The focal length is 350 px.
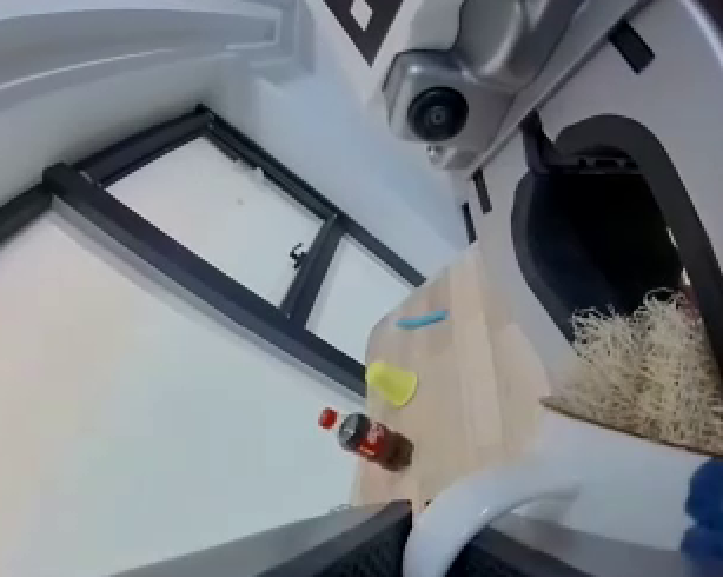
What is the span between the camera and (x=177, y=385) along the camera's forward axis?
0.877 meters

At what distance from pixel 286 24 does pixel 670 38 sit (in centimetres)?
258.2

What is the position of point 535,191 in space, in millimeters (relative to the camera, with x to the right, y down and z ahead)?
(58, -34, 112)

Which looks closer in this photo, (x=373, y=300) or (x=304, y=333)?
(x=304, y=333)

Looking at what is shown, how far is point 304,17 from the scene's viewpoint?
201.9cm

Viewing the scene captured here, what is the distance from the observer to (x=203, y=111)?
1535 mm

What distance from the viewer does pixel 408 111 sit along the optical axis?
0.115m

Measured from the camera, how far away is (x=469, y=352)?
55.8 centimetres

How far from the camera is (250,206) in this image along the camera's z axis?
4.851 feet

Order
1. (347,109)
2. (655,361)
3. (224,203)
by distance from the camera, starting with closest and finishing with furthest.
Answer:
(655,361), (224,203), (347,109)

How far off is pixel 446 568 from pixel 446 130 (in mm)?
126

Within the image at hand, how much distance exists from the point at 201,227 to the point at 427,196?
1146mm

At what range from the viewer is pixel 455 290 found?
0.710m

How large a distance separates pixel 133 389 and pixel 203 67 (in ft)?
4.128

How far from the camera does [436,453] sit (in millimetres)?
482

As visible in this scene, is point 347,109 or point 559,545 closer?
point 559,545

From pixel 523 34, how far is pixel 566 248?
0.071 metres

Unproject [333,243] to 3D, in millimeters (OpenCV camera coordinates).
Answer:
(-127, -200, 1605)

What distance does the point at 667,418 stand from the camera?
70 mm

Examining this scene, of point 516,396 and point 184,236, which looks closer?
point 516,396

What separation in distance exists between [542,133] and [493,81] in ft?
0.080

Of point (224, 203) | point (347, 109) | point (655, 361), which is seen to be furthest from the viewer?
point (347, 109)

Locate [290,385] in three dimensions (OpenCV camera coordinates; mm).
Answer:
(-226, 299, 1095)
